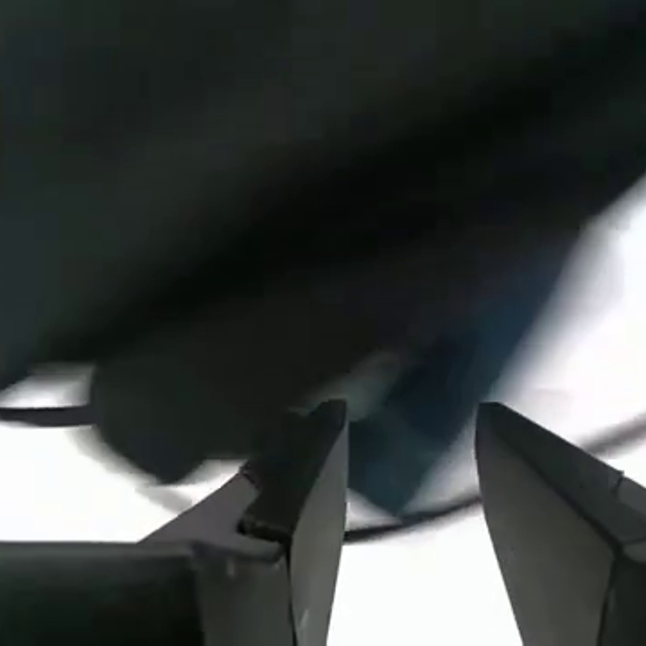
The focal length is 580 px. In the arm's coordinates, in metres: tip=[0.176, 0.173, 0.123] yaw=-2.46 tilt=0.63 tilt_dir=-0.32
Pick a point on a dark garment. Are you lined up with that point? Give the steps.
Dark garment: pixel (212, 196)
Going straight down, the gripper lands at: (487, 420)
Offset right in the image ~ -0.075 m
Offset up in the image ~ 0.071 m
Image right, in the arm's axes = (cos(yaw), sin(yaw)) = (cos(-2.46), sin(-2.46)) = (-0.777, -0.630)
Image up, in the arm's axes = (-sin(yaw), cos(yaw)) = (0.630, -0.777)
Move = offset right * image right + offset up * image up = -0.075 * (-0.777, -0.630) + 0.071 * (0.630, -0.777) = (0.103, -0.008) m
New position = tip + move = (0.176, 0.173) + (0.103, -0.008) = (0.279, 0.165) m
Length of the move = sqrt(0.103**2 + (-0.008)**2) = 0.103 m
Lined up (within 0.02 m)? 0.103 >= 0.02, so no
